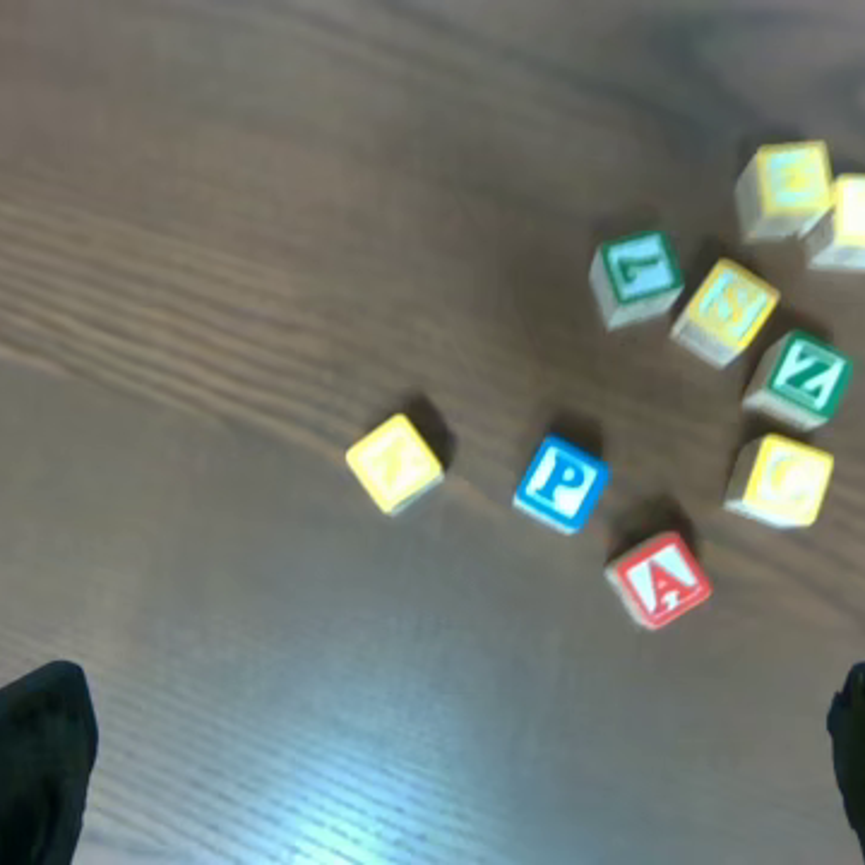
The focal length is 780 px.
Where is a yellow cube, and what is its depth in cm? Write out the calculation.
Pixel: (392, 460)
Edge pixels: (372, 434), (417, 496)
Apparent size = √((417 - 372)² + (496 - 434)²) = 77 px
Real size ≈ 3.2 cm
Distance from the camera = focal length × real size / apparent size = 780 × 3.2 / 77 = 32.4 cm
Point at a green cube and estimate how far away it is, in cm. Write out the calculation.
Pixel: (803, 371)
Edge pixels: (760, 363), (840, 402)
Apparent size = √((840 - 760)² + (402 - 363)²) = 89 px
Real size ≈ 3.6 cm
Distance from the camera = focal length × real size / apparent size = 780 × 3.6 / 89 = 31.6 cm
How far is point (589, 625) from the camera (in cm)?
34.2
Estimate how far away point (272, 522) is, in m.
0.356
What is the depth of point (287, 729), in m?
0.341
